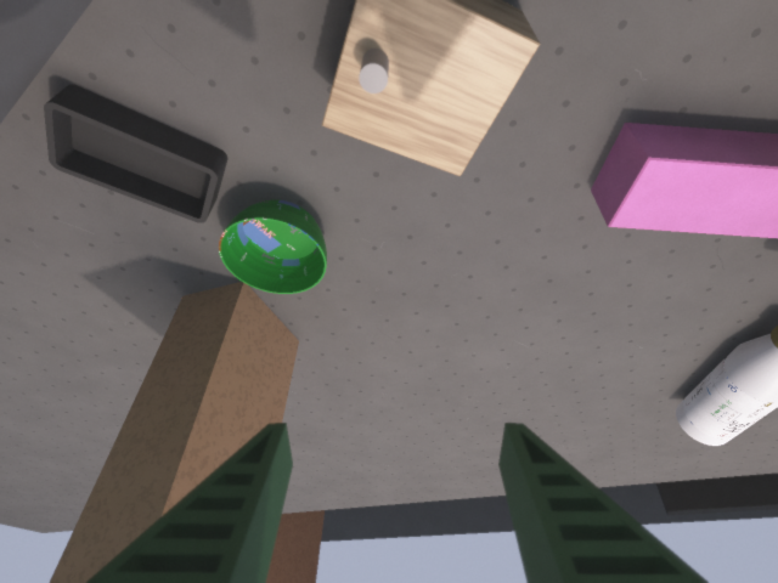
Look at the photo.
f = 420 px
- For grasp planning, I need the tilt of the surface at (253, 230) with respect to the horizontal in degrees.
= 0
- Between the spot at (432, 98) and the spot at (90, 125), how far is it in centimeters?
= 17.1
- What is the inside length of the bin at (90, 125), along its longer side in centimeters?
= 6.9
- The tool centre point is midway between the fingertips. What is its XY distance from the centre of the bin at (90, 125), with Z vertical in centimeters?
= 13.4
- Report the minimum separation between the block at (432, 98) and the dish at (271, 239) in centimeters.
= 6.5
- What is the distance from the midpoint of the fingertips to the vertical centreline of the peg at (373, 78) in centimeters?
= 3.8
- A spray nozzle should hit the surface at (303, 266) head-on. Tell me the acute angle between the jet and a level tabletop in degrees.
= 21
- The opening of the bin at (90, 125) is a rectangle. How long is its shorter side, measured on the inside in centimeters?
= 3.3
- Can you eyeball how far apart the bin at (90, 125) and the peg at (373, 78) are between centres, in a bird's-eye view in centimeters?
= 13.5
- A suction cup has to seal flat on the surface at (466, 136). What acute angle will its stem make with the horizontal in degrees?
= 90
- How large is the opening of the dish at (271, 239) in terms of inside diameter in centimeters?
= 5.9
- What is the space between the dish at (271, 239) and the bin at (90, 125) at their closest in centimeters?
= 1.1
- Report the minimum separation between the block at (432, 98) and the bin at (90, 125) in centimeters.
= 6.9
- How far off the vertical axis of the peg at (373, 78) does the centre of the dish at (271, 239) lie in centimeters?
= 12.7
